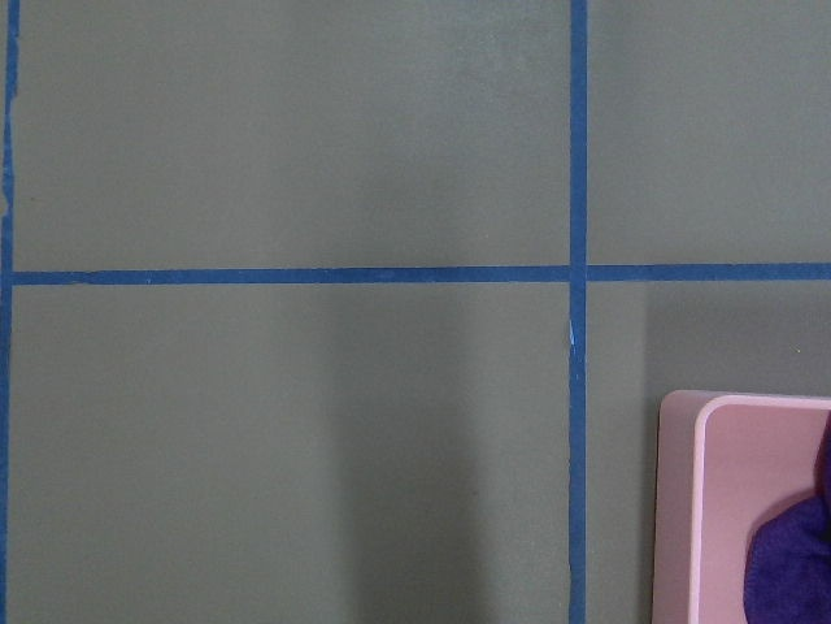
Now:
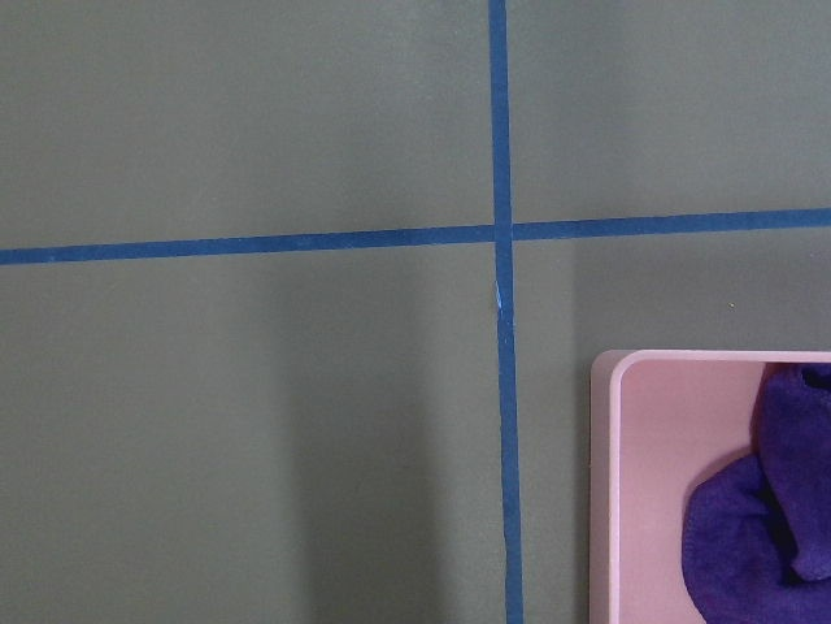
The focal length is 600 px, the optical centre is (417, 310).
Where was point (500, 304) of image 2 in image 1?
[573, 341]
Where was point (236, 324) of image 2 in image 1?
[319, 349]
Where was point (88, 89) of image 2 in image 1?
[191, 125]
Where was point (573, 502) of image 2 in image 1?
[638, 535]
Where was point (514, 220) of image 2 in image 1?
[589, 262]
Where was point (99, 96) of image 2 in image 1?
[200, 133]
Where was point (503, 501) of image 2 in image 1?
[569, 530]
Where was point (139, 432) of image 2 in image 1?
[222, 447]
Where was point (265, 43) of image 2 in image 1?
[358, 89]
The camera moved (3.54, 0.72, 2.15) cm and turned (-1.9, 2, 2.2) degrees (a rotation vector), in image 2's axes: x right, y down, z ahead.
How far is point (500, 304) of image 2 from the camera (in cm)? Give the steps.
Match in image 1: (573, 341)
Lens distortion: small
Without the rotation = (573, 341) rotated by (1.9, -2, -2.2) degrees = (551, 315)
Parallax in x = 551 - 500 = 51 px
Pixels from centre = 551 - 417 = 134 px
Depth = (focal length * move right - pixels from centre * move ahead) / parallax = (600 * 3.54 - 134 * 2.15) / 51 = (2124 - 288.1) / 51 = 1835.9 / 51 = 36.0 cm
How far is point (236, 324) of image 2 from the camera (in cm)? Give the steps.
Match in image 1: (319, 349)
Lens distortion: small
Without the rotation = (319, 349) rotated by (1.9, -2, -2.2) degrees = (299, 333)
Parallax in x = 299 - 236 = 63 px
Pixels from centre = 299 - 417 = -118 px
Depth = (focal length * move right - pixels from centre * move ahead) / parallax = (600 * 3.54 - (-118) * 2.15) / 63 = (2124 - (-253.7)) / 63 = 2377.7 / 63 = 37.7 cm
